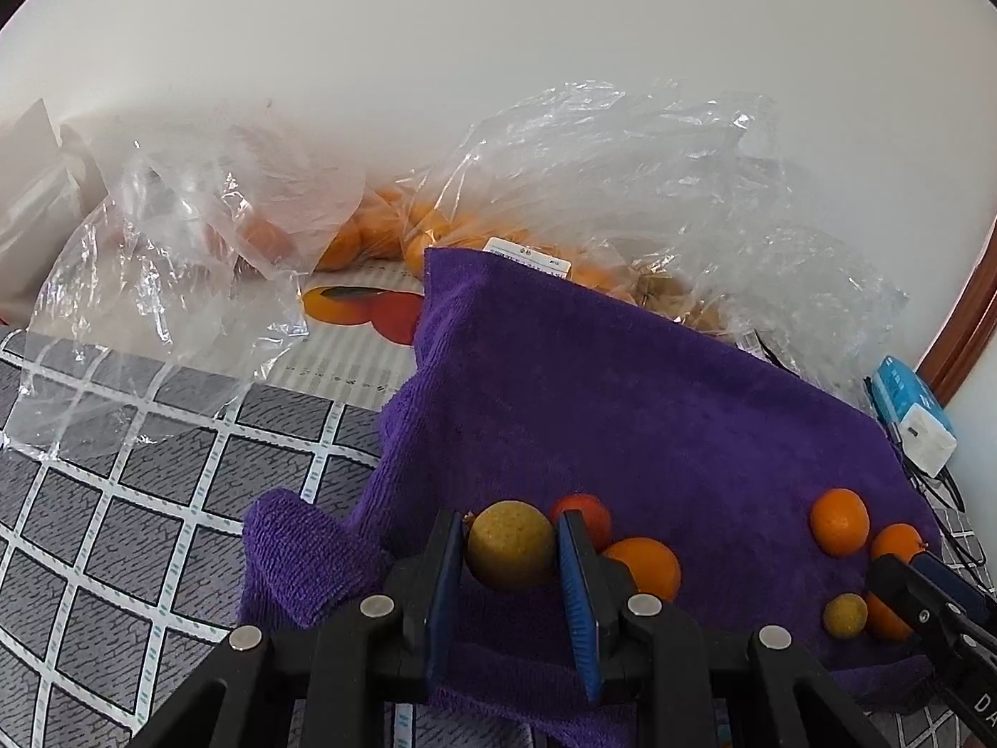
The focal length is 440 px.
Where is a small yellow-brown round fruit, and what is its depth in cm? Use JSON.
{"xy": [509, 551], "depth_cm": 10.6}
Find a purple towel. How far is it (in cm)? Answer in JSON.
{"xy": [544, 387], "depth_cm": 21.8}
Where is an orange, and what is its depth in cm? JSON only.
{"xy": [837, 519], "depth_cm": 18.0}
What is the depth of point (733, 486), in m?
0.208
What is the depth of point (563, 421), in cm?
20.7
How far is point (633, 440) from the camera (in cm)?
21.3
